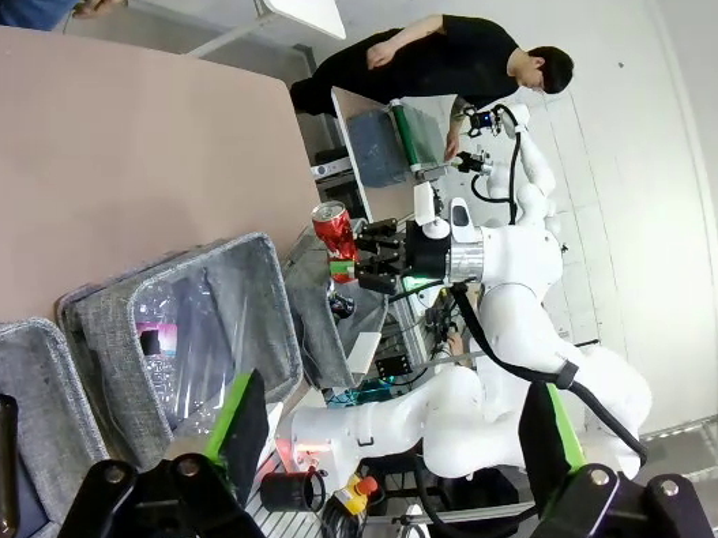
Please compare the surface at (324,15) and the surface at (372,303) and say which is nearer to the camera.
the surface at (372,303)
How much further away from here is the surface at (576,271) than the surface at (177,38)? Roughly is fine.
about 4 ft
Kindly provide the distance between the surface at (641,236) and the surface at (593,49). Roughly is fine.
about 5 ft
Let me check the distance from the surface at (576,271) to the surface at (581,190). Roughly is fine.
about 2 ft
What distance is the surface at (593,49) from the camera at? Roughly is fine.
about 10 ft
